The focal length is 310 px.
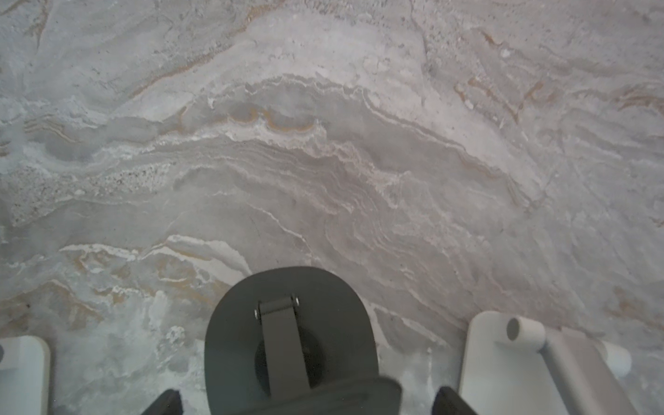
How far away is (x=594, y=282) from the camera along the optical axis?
6.60 inches

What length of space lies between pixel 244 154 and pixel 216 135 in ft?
0.07

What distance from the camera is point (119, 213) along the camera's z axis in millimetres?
161

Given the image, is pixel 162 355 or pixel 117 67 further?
pixel 117 67

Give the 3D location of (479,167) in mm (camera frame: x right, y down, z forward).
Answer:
(80, -20, 182)

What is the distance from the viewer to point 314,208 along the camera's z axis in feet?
0.56

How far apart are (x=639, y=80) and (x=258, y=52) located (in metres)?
0.23

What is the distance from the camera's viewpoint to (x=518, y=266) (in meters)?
0.17

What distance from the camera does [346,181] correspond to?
6.88 inches

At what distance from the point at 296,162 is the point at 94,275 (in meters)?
0.12

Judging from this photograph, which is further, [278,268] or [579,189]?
[579,189]

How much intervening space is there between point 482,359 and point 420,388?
30 millimetres

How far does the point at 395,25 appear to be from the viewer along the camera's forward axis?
0.676ft

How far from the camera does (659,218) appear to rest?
18.0 centimetres

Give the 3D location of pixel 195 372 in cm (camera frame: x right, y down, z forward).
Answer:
(-6.6, 7.4, 14.2)

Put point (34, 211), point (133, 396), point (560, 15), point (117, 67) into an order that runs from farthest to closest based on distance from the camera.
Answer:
point (560, 15), point (117, 67), point (34, 211), point (133, 396)

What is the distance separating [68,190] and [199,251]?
0.271ft

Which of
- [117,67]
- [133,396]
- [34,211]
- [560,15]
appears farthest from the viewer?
[560,15]

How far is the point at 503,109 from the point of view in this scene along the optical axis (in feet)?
0.64

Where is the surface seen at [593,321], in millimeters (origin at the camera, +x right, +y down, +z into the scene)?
(127, 53, 162)

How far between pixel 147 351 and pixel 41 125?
14.0cm

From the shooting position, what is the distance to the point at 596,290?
16.6cm
